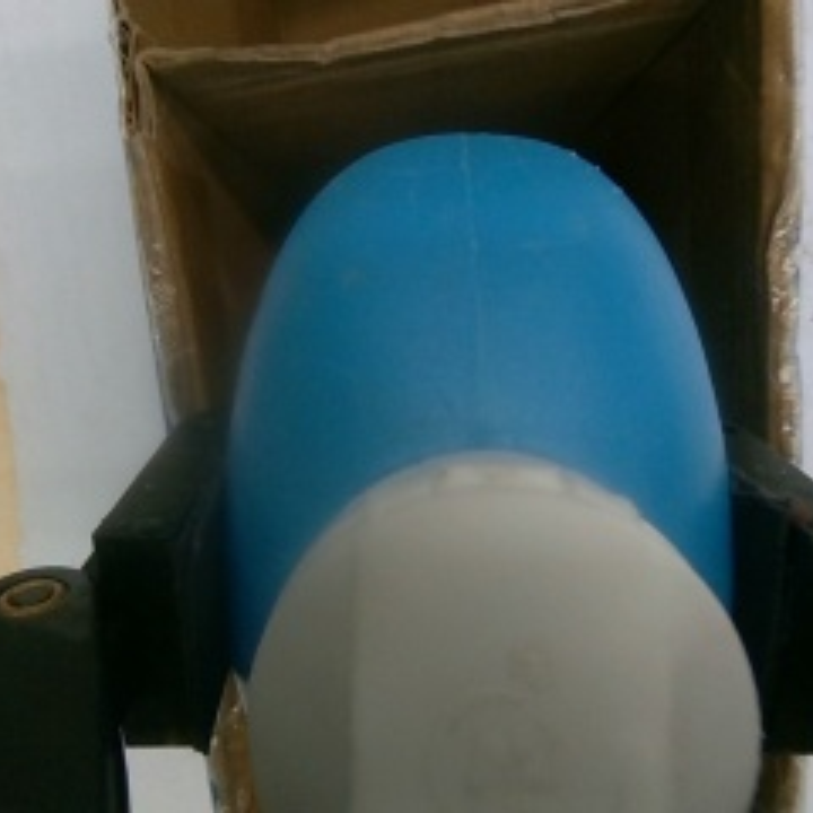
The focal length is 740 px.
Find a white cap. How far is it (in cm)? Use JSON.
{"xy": [503, 665], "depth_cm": 5.3}
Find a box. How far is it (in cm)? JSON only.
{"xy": [276, 86], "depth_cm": 12.7}
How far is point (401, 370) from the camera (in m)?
0.067
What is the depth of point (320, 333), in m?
0.072
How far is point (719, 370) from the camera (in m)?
0.128
